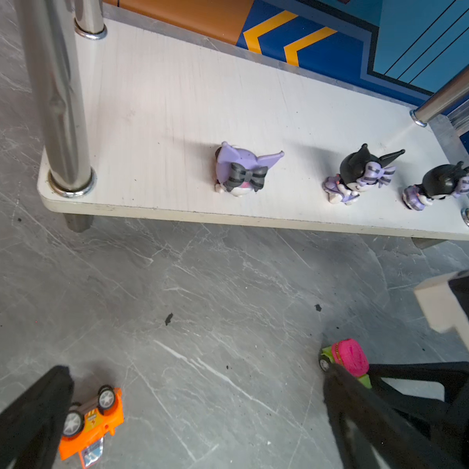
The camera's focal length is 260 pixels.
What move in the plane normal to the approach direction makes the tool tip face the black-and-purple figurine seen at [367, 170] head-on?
Shift 14.7 centimetres right and 3.0 centimetres up.
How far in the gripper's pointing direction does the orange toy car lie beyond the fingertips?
Close to 3.9 centimetres.
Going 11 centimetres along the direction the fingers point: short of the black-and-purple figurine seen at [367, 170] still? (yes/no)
yes
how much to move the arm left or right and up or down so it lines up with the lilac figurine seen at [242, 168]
3.4 centimetres right and 4.0 centimetres up, then it's aligned.
